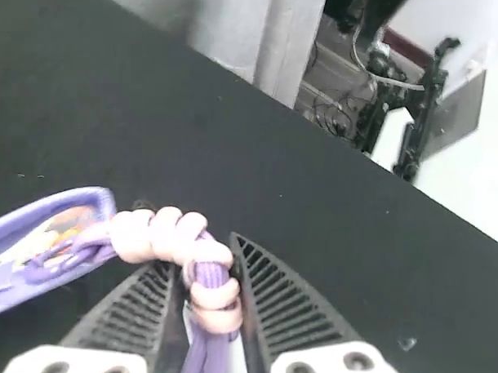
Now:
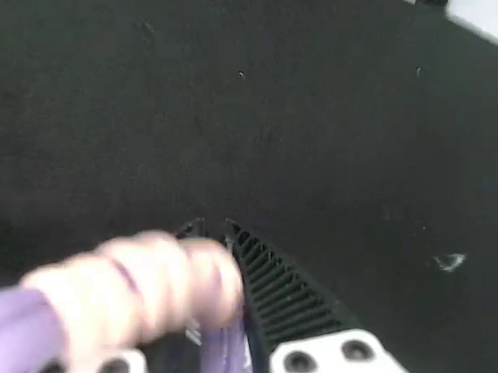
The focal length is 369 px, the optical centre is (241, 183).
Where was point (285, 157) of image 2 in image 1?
[291, 223]
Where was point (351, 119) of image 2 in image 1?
[333, 205]
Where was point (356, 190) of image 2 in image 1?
[335, 250]
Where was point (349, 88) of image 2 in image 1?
[332, 186]
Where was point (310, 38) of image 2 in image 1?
[309, 154]
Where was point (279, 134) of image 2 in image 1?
[288, 208]
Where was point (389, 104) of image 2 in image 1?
[356, 198]
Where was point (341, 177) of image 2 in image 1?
[326, 240]
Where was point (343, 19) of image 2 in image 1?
[329, 146]
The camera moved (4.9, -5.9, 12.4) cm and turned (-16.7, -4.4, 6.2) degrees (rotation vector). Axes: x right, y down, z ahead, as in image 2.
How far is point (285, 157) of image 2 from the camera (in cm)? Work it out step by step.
Match in image 1: (291, 223)
Lens distortion: small
Corrected for the turn = (291, 223) rotated by (16.7, 4.4, -6.2) degrees = (319, 107)
Shift in y = 107 - 157 = -50 px
Pixels from centre = 107 - 183 = -76 px
Depth = (focal length * move down - pixels from centre * move ahead) / shift = (369 * (-5.9) - (-76) * 12.4) / (-50) = (-2177.1 - (-942.4)) / (-50) = -1234.7 / (-50) = 24.7 cm
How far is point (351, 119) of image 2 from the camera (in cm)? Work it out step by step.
Match in image 1: (333, 205)
Lens distortion: small
Corrected for the turn = (333, 205) rotated by (16.7, 4.4, -6.2) degrees = (363, 83)
Shift in y = 83 - 119 = -36 px
Pixels from centre = 83 - 183 = -100 px
Depth = (focal length * move down - pixels from centre * move ahead) / shift = (369 * (-5.9) - (-100) * 12.4) / (-36) = (-2177.1 - (-1240)) / (-36) = -937.1 / (-36) = 26.0 cm
